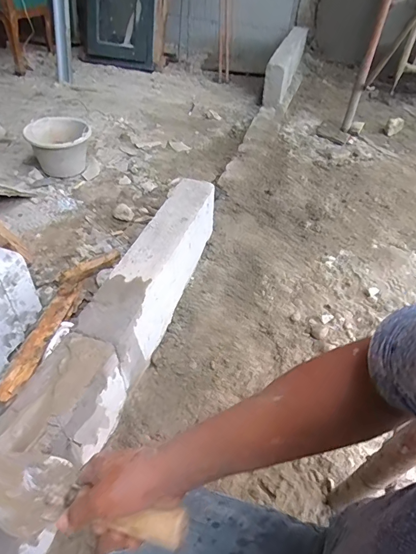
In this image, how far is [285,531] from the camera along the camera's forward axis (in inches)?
19.73

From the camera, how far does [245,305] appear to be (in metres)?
1.09

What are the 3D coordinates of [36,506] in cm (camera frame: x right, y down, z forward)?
(-19.5, 26.1, 43.2)

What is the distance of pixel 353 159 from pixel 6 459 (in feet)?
5.95

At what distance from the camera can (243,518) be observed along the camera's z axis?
0.52 meters

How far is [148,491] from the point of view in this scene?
356 millimetres

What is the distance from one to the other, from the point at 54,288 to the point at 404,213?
4.260 ft

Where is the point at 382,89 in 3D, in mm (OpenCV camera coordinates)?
(1073, -1151, 2333)

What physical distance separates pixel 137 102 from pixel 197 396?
6.032 ft

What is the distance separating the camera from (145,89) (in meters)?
2.28

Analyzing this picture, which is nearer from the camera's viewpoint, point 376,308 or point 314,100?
point 376,308

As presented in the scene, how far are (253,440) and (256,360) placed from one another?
0.64 m

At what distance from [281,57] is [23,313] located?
201.7cm

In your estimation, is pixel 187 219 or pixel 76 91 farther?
pixel 76 91

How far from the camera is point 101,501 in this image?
1.154ft

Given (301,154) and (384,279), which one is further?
(301,154)

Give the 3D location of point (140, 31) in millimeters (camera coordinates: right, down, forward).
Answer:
(-437, -1580, 2446)

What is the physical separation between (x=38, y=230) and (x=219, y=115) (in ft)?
4.21

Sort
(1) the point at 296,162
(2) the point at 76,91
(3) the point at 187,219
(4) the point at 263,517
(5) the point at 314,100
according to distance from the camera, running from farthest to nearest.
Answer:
(5) the point at 314,100
(2) the point at 76,91
(1) the point at 296,162
(3) the point at 187,219
(4) the point at 263,517

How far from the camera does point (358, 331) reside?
1043 millimetres

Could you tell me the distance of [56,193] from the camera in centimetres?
143.7

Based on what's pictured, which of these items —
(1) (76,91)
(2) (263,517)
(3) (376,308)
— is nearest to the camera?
(2) (263,517)

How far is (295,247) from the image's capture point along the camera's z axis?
1.29 metres
